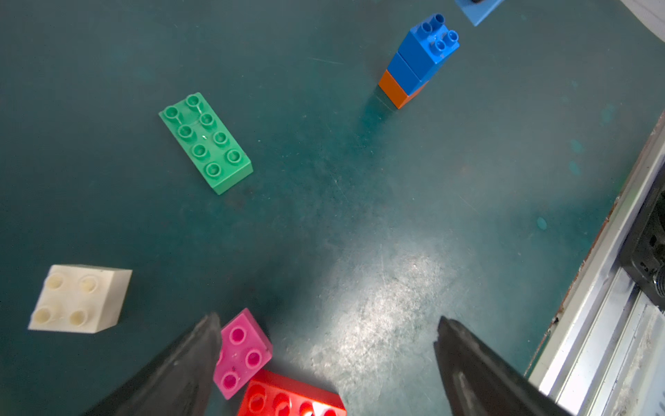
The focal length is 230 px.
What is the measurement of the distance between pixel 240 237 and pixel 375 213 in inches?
4.21

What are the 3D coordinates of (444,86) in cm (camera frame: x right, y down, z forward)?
(11.8, -11.2, 23.9)

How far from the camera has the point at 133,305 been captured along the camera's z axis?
147 millimetres

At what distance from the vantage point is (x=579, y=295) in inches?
8.62

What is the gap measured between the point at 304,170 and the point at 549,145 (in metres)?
0.27

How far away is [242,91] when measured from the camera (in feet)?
0.63

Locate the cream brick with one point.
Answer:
(78, 299)

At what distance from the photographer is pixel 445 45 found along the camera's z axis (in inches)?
6.83

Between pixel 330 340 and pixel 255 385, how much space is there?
5.4 centimetres

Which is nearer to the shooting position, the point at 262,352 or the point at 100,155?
the point at 262,352

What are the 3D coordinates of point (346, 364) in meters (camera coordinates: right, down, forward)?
(0.011, 0.107, 0.165)

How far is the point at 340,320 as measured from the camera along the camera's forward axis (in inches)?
6.70

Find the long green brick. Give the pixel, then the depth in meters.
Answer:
(205, 143), 0.161 meters

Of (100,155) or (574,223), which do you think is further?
(574,223)

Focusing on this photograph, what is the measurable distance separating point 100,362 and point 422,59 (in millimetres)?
284

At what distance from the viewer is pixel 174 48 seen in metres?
0.19

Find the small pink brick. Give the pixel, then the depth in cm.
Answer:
(243,352), 13.7 cm

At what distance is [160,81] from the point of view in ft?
0.59

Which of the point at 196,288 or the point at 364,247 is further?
the point at 364,247

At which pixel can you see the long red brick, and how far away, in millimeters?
(291, 396), 139 millimeters

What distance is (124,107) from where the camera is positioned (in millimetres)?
171
